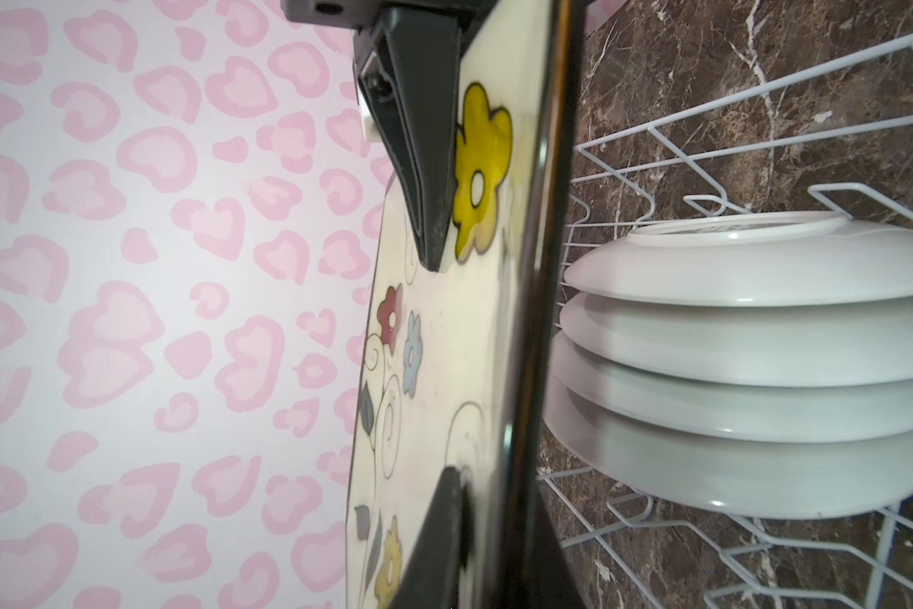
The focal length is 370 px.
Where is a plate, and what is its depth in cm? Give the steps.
Location: (909, 337)
Edges: (773, 308), (773, 385)
Size in the image = 385 - 308 = 77 px
Real size ≈ 3.0 cm
Depth = focal length * real size / size in the image = 370 * 3.0 / 77 = 14.4 cm
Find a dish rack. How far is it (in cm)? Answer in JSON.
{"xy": [754, 529], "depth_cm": 26.8}
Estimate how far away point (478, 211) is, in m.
0.09
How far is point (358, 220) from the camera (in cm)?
50.7
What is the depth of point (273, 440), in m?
0.44
